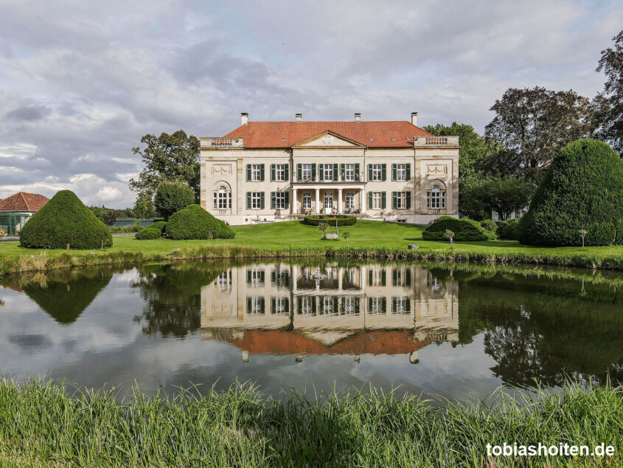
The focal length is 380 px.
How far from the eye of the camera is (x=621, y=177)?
52.4ft

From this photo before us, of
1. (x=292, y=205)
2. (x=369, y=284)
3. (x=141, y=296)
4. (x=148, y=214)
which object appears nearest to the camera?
(x=141, y=296)

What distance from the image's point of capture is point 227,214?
3781cm

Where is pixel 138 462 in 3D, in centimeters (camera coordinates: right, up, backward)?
(-117, -154, -257)

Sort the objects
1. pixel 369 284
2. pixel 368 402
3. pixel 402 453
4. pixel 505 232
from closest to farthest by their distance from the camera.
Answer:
pixel 402 453 < pixel 368 402 < pixel 369 284 < pixel 505 232

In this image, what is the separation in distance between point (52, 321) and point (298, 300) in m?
4.77

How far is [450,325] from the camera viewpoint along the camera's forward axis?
22.0 feet

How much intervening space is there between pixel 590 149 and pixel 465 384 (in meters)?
16.7

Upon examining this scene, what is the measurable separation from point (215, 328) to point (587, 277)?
1154 centimetres

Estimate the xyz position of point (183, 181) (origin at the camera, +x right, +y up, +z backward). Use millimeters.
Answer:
(-14818, 6124, -44281)

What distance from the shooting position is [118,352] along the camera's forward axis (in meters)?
5.31

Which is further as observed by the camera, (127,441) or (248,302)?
(248,302)

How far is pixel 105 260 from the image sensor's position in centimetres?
1577

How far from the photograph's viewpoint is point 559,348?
17.4ft

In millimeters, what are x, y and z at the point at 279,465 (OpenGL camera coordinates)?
(-211, -1503, -2479)

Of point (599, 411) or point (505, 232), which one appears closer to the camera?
point (599, 411)

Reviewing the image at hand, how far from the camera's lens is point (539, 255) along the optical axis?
15391mm

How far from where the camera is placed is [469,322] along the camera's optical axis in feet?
22.5

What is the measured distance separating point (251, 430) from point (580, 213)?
58.4ft

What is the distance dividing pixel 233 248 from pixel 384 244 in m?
8.09

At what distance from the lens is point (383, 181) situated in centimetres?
3775

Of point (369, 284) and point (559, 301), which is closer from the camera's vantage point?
point (559, 301)

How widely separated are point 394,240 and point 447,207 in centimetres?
1683
